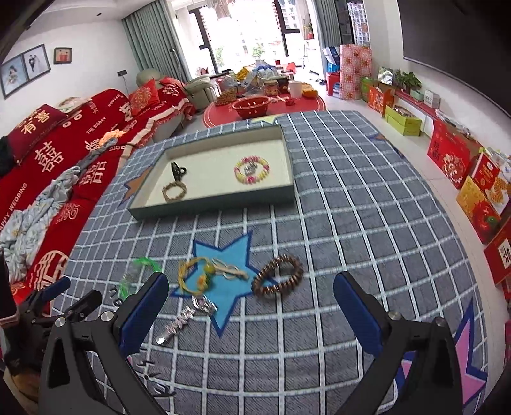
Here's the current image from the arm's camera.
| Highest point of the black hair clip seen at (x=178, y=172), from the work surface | 0.03 m. |
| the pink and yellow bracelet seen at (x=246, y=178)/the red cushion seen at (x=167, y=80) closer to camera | The pink and yellow bracelet. |
